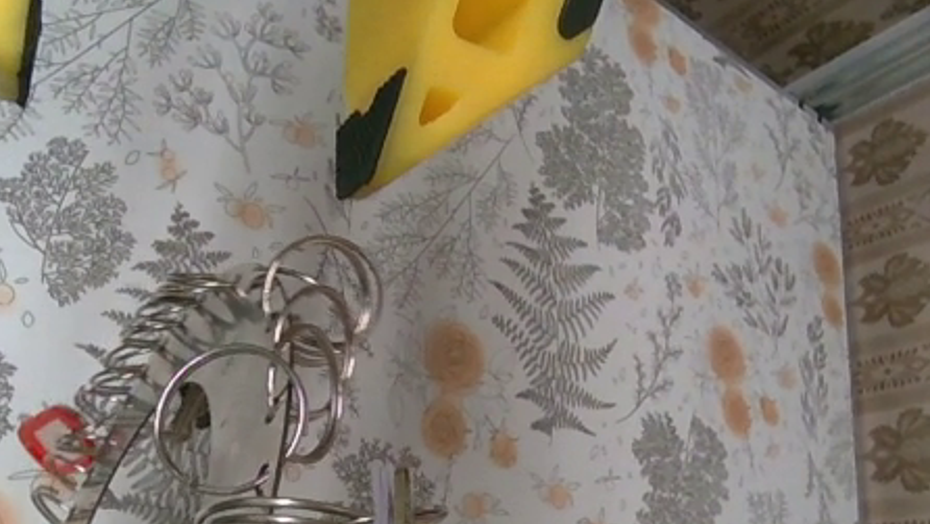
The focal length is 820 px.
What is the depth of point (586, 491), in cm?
46.8
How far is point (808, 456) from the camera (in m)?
0.595
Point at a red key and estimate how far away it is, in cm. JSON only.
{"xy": [53, 424], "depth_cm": 32.4}
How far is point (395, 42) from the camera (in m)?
0.119
